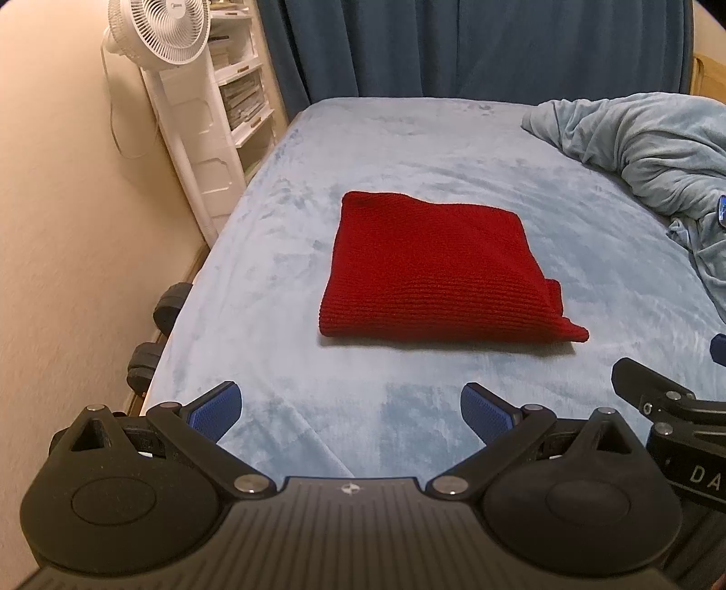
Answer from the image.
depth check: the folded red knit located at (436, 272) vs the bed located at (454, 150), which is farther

The bed

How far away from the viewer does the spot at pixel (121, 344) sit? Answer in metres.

0.810 metres

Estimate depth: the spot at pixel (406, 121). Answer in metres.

1.026 metres

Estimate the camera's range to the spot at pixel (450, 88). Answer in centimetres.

121.0 centimetres

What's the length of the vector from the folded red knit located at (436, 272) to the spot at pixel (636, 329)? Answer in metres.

0.337 metres

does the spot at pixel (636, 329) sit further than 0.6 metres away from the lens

No

